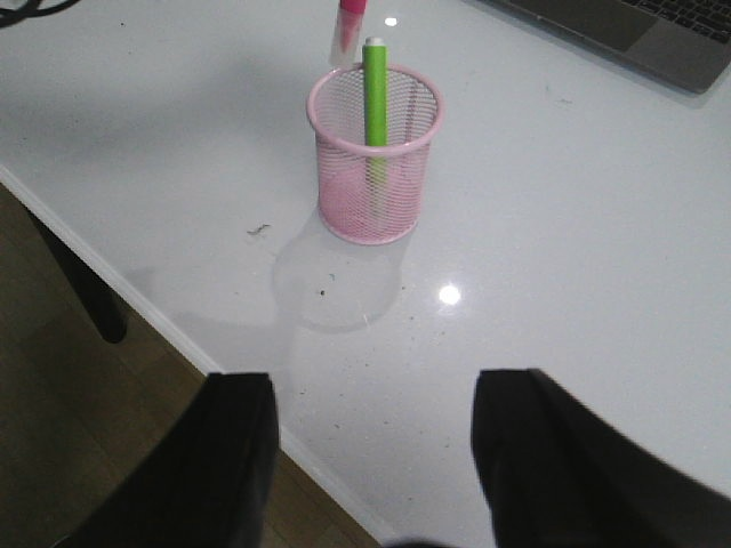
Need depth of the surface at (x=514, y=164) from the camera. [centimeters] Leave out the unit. 47.4
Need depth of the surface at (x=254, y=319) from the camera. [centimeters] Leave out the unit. 38.1
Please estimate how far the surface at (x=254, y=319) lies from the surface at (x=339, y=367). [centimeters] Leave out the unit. 6.8
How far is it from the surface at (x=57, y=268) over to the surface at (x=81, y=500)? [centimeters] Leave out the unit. 54.2
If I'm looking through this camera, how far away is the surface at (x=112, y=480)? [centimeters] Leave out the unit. 105.1
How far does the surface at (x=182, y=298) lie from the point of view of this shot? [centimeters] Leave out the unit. 38.8
